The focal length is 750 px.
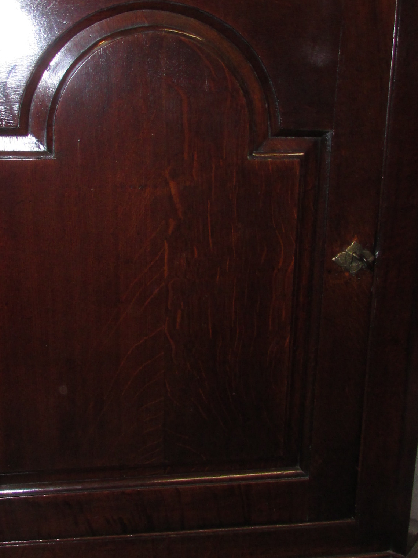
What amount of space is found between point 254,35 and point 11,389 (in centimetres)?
67

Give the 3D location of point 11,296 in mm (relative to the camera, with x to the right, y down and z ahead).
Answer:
(-311, 28, 1159)

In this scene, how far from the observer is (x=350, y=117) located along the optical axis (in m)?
1.19

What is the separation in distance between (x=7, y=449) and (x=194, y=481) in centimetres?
32

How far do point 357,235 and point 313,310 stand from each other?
14 centimetres

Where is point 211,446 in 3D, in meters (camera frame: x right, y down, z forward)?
(0.00, 0.28, 1.31)

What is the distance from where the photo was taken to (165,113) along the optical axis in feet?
3.73

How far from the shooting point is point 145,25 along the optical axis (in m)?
1.10

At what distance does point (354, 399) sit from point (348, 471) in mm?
135

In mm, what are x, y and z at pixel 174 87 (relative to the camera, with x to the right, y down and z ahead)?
(-53, -293, 1130)

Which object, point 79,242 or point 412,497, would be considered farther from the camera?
point 412,497

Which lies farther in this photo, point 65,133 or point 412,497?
point 412,497

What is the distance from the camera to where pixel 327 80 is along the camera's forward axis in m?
1.17

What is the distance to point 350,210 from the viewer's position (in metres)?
1.23

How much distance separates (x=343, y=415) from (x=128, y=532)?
42cm

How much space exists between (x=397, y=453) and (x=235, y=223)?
19.9 inches

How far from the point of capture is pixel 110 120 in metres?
1.12

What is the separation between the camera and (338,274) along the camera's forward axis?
1.26m

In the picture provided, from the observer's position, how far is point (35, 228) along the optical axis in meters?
1.14

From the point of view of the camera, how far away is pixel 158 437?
128 cm
